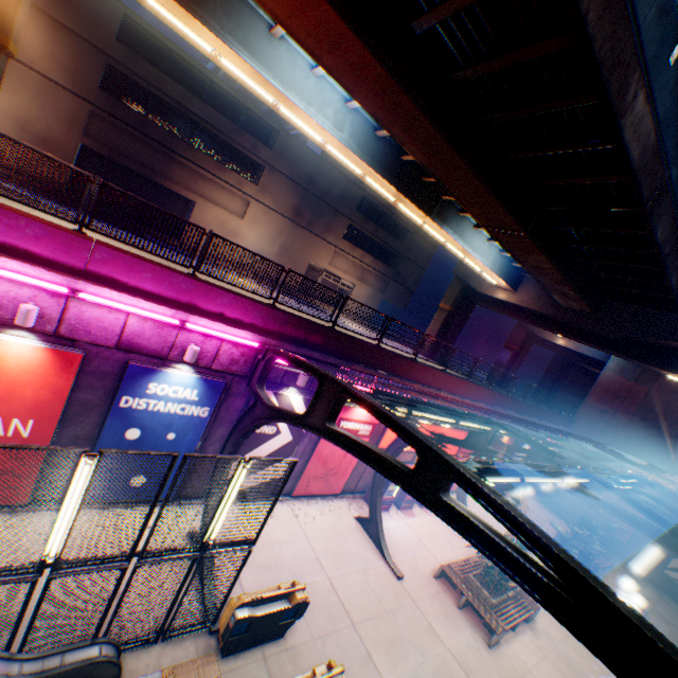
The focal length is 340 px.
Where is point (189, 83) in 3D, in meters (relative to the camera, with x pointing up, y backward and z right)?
(18.21, -24.12, -10.67)

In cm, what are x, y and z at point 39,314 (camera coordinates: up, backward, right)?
(54, -733, -647)

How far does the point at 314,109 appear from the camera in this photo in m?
13.1

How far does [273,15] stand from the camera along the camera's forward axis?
27.6 feet

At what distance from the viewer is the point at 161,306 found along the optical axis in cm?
839

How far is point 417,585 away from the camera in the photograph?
12.7 m

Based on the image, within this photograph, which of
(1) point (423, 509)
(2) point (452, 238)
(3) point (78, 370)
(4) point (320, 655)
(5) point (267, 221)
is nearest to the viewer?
(3) point (78, 370)

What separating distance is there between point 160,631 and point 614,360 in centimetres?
3405

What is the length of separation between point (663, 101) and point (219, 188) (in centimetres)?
2613

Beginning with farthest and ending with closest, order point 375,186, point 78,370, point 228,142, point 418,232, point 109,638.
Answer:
point 418,232
point 228,142
point 375,186
point 78,370
point 109,638

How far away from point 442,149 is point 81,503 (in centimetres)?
1250

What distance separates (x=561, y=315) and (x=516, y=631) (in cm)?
1784

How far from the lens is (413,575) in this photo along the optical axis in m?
13.0

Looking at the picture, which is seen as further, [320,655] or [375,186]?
[375,186]

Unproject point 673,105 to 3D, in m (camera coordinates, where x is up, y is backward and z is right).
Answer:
(6.58, -9.55, 9.42)

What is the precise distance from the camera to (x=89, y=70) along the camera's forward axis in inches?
812

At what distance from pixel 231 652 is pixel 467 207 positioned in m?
16.2

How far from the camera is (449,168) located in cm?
1170

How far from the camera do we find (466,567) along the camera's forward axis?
47.6ft

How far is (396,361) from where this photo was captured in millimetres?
14133

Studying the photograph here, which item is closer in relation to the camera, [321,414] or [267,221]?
[321,414]

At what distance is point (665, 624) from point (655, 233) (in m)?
21.5

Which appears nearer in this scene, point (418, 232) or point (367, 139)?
point (367, 139)
